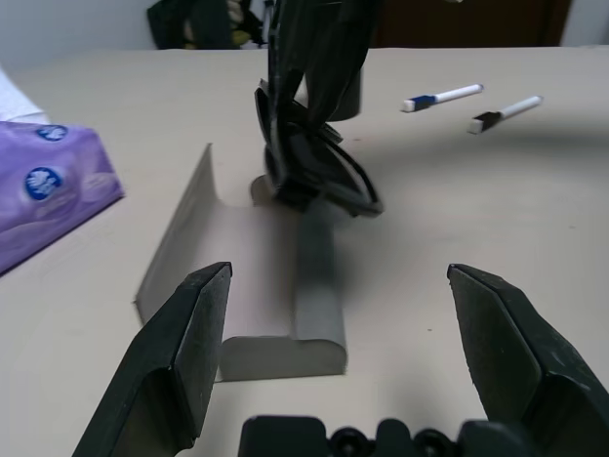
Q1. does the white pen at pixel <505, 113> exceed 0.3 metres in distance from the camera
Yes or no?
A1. Yes

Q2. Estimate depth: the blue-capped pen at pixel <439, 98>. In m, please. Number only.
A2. 0.433

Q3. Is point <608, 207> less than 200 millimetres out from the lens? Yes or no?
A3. No

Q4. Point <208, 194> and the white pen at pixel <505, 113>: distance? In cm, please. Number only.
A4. 30.3

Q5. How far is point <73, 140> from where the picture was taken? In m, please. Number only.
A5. 0.284

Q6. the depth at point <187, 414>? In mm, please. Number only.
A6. 79

